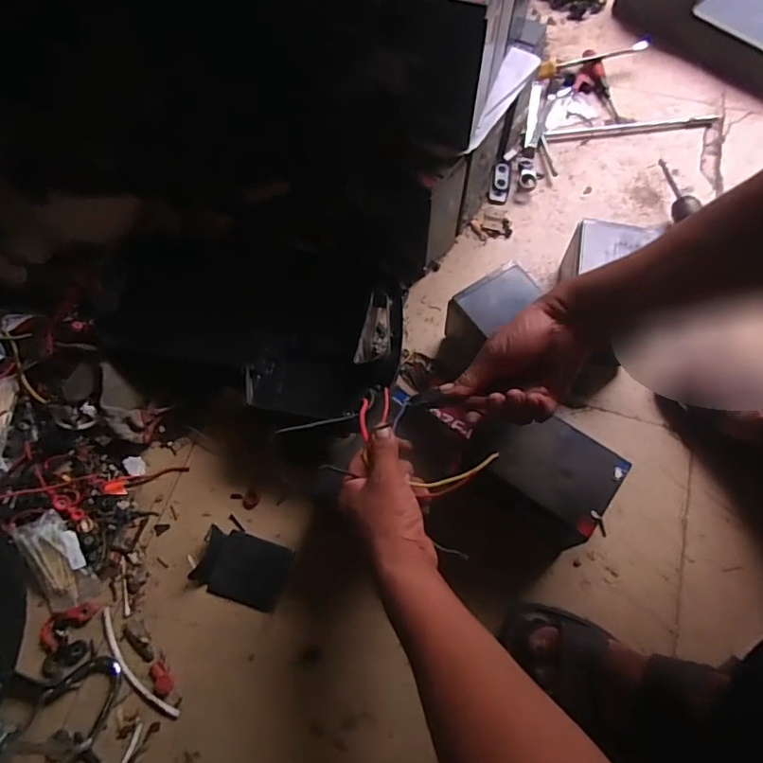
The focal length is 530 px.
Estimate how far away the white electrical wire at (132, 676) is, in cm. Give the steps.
Endpoints: (102, 613), (174, 720)
True size ≈ 13.9 cm
Apparent size = √((174 - 102)² + (720 - 613)²) = 129 px
Distance from the camera = focal length × true size / apparent size = 530 × 13.9 / 129 = 57.1 cm
